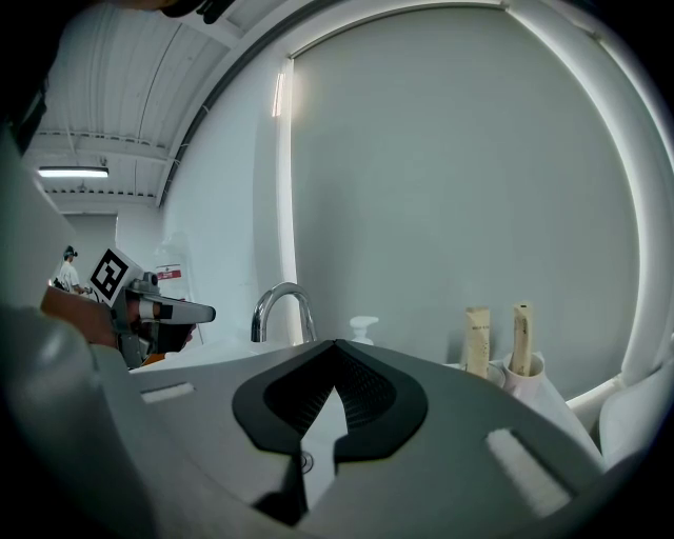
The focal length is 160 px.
point x=231, y=330 distance to camera: 0.63 meters
sensor-to-point x=266, y=168 distance: 0.54 meters
point x=439, y=336 depth beyond point x=363, y=318: 0.10 meters
range to point x=335, y=168: 0.52 meters
farther from camera (point x=431, y=325 vs point x=309, y=288): point x=309, y=288
distance between point x=266, y=168 and point x=431, y=325: 0.79 meters
